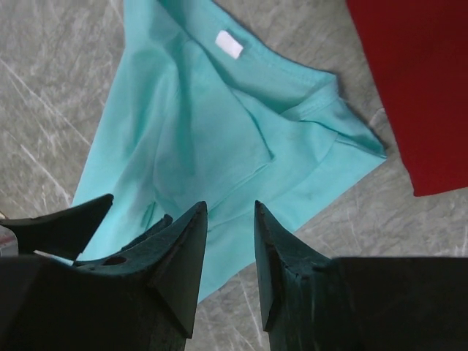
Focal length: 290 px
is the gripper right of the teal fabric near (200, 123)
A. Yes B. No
A. Yes
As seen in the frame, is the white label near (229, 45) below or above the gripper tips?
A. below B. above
B. above
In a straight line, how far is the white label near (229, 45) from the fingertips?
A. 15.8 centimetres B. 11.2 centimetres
A. 15.8 centimetres
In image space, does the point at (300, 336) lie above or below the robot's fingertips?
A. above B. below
B. below
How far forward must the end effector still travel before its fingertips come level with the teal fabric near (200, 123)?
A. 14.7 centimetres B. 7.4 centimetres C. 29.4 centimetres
A. 14.7 centimetres
